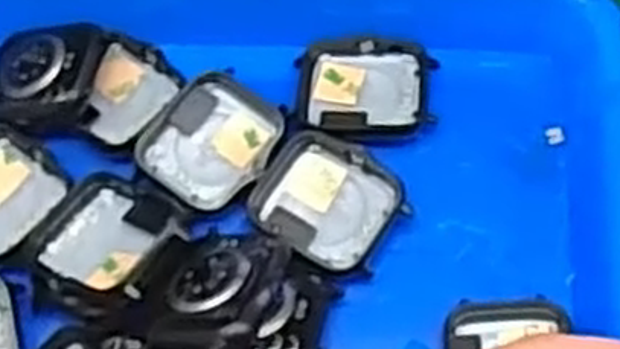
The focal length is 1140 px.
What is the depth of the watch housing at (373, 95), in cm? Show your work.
Edges: (297, 89), (429, 89)
Actual span: about 4.4 cm
Span in the image = 429 - 297 = 132 px
Depth = focal length * actual span / span in the image = 1140 * 4.4 / 132 = 38.0 cm
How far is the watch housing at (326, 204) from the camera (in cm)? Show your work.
Edges: (272, 162), (383, 236)
Actual span: about 4.2 cm
Span in the image = sqrt((383 - 272)^2 + (236 - 162)^2) = 133 px
Depth = focal length * actual span / span in the image = 1140 * 4.2 / 133 = 36.0 cm
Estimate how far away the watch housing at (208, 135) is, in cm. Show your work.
Edges: (253, 93), (171, 197)
Actual span: about 4.3 cm
Span in the image = sqrt((253 - 171)^2 + (197 - 93)^2) = 132 px
Depth = focal length * actual span / span in the image = 1140 * 4.3 / 132 = 37.1 cm
